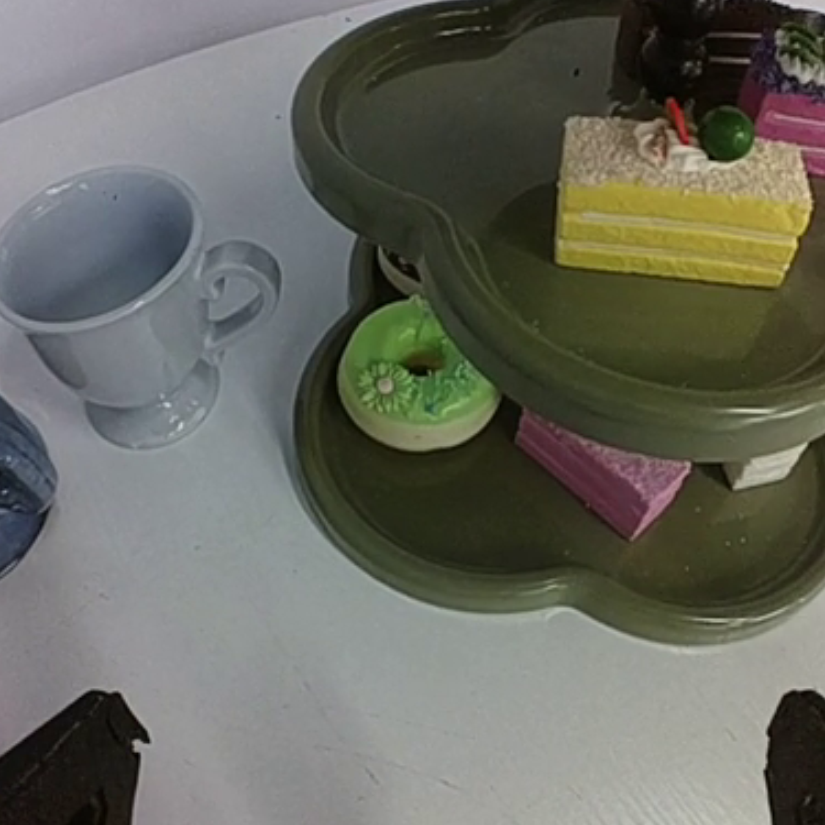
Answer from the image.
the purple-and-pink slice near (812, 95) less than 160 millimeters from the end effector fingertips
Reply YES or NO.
NO
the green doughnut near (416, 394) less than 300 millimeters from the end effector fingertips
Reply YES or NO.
YES
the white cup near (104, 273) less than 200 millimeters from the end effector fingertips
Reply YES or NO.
NO
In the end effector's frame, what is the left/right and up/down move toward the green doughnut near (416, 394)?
left by 15 millimeters / down by 50 millimeters
